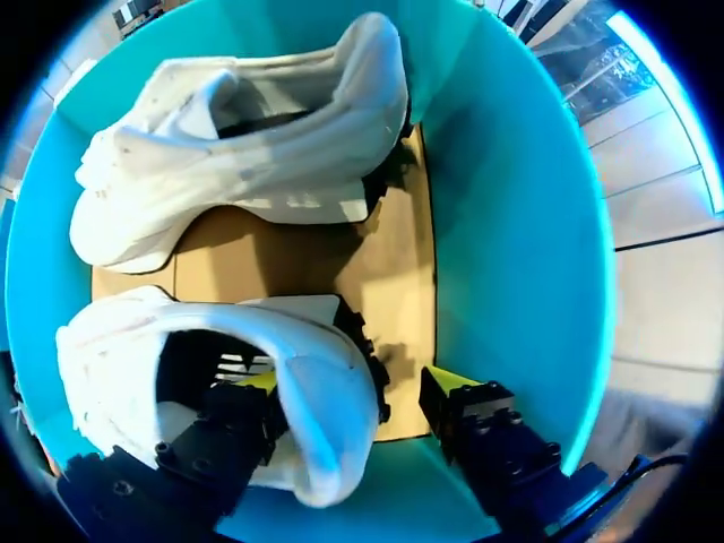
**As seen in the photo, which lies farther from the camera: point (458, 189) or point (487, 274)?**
Point (458, 189).

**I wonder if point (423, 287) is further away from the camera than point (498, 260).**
Yes.

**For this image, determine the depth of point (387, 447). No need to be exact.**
About 6 in.

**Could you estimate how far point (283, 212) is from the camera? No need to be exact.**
About 6 in.

